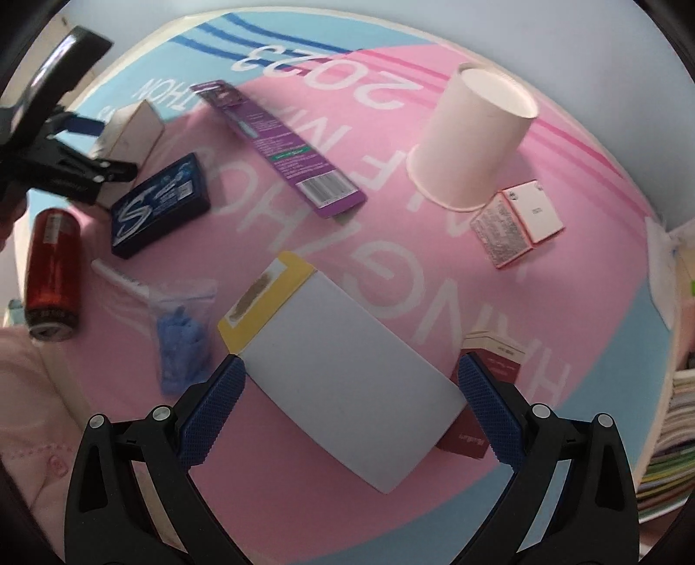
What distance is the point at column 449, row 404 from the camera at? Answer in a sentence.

Along the camera's viewing axis, the point at column 449, row 404 is 11 cm out.

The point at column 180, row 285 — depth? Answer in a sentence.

The distance from the camera to the point at column 180, row 285 is 15 cm.

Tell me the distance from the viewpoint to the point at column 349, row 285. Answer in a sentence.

The distance between the lens and the point at column 349, row 285 is 16 cm.

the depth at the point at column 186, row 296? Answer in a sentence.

Measured from the camera, the point at column 186, row 296 is 15 cm away.

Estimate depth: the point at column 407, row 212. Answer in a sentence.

In this image, the depth of the point at column 407, row 212 is roughly 17 cm.

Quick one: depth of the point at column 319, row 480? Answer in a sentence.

From the lens, the point at column 319, row 480 is about 13 cm away.

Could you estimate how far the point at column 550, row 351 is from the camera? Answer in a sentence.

The distance from the camera to the point at column 550, row 351 is 15 cm.

